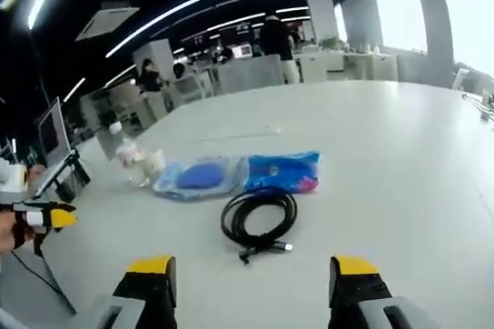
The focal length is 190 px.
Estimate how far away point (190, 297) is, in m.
0.199
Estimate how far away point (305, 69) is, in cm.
268.0
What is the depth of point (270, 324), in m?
0.157
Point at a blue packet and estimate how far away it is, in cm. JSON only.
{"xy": [291, 173], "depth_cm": 33.1}
